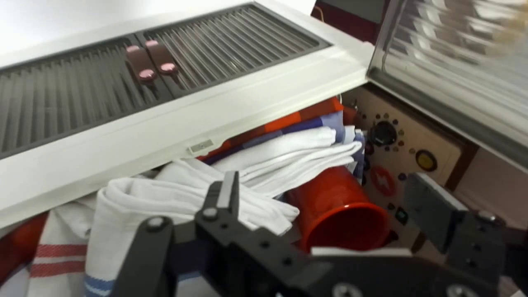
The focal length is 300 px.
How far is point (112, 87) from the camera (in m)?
0.333
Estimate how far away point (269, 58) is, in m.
0.349
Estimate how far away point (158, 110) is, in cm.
28.7
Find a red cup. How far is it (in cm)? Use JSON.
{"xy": [343, 222], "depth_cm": 32.5}
